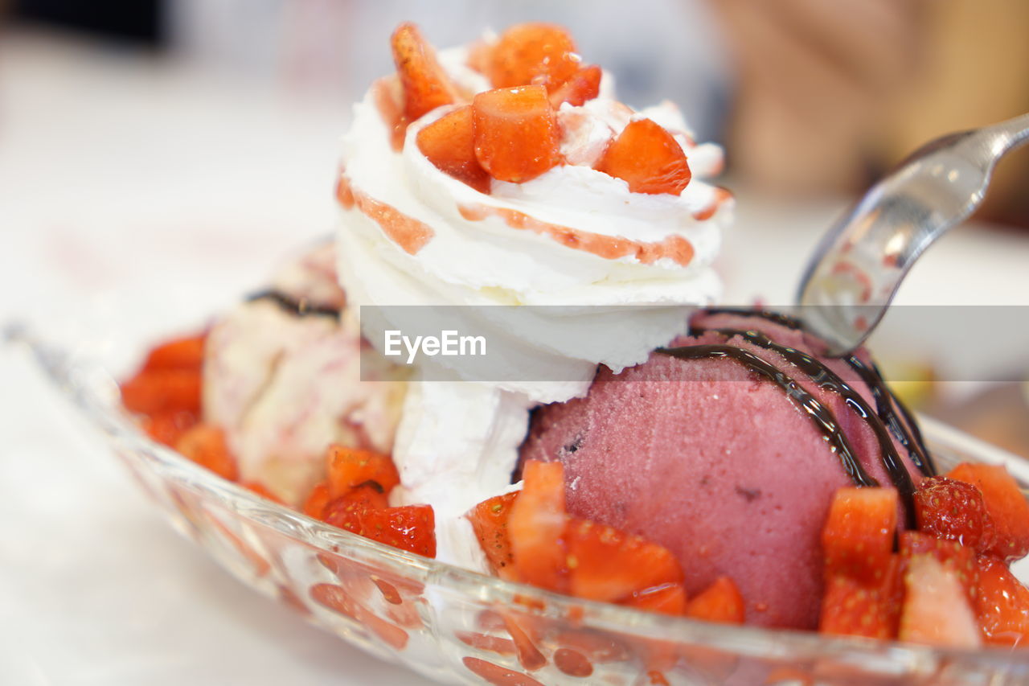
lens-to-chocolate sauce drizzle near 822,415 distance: 15.1 centimetres.
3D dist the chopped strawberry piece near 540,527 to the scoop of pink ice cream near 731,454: 2.9 centimetres.
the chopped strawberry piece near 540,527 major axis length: 1.6 centimetres.
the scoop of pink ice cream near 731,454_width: 5.5 centimetres.
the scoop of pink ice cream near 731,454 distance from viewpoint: 15.1 centimetres.
